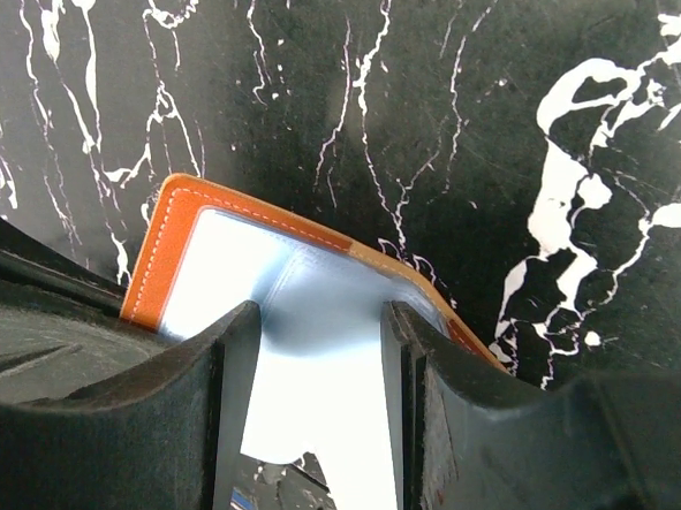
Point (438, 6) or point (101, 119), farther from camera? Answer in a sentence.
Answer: In terms of distance to the camera, between point (438, 6) and point (101, 119) the larger belongs to point (101, 119).
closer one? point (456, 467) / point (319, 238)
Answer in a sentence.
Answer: Of point (456, 467) and point (319, 238), nearest the camera position is point (456, 467).
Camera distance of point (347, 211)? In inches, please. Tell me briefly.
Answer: From the lens, point (347, 211) is about 6.1 in away.
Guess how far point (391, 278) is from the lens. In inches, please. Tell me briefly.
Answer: The distance between the lens and point (391, 278) is 5.6 in.
